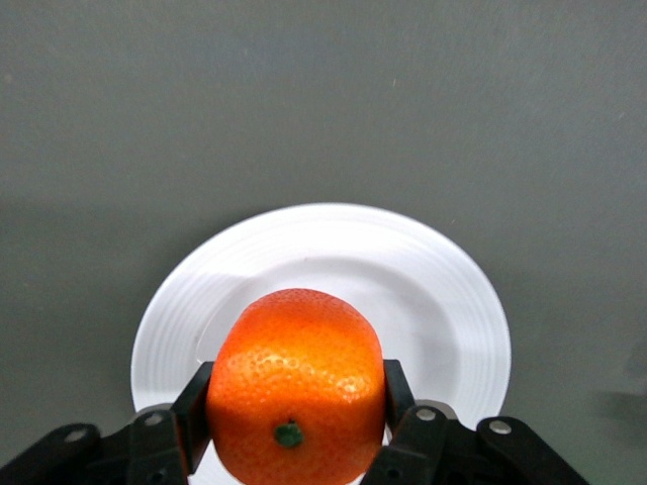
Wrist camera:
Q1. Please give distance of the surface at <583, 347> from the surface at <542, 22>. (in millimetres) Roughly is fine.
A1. roughly 216 millimeters

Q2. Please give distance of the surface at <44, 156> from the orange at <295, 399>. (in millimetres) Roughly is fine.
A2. roughly 194 millimeters

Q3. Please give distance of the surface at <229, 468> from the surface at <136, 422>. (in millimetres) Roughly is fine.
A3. roughly 37 millimeters

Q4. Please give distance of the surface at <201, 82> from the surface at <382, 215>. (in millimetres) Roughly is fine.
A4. roughly 119 millimeters

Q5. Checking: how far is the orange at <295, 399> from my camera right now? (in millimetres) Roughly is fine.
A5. roughly 121 millimeters

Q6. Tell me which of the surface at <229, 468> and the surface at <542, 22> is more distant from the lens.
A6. the surface at <542, 22>

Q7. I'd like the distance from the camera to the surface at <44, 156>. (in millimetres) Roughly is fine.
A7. roughly 210 millimeters

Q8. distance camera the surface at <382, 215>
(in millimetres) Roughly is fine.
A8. roughly 202 millimeters

